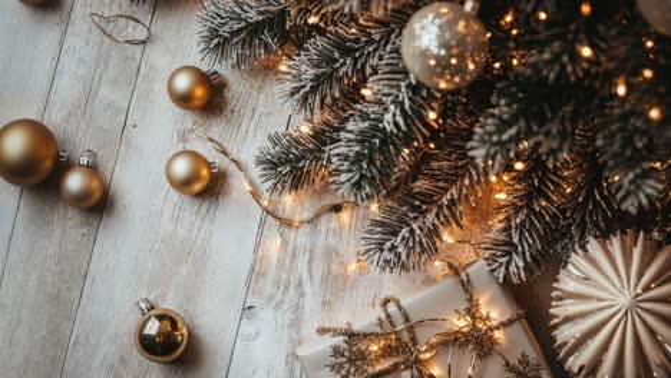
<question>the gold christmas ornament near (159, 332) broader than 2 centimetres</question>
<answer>Yes</answer>
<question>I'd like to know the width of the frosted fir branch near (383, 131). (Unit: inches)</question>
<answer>About 1.9 inches</answer>
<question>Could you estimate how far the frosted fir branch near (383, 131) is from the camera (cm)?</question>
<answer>About 69.2 centimetres</answer>
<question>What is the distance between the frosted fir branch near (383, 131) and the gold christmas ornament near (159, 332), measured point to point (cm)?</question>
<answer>About 27.4 centimetres</answer>
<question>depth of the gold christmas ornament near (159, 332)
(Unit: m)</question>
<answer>About 0.851 metres</answer>
